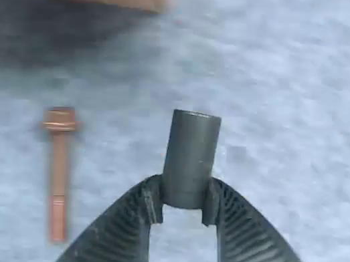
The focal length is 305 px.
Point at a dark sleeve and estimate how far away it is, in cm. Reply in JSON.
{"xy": [190, 155], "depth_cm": 11.4}
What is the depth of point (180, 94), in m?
0.159
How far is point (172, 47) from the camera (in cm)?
15.6
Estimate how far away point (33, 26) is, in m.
0.153
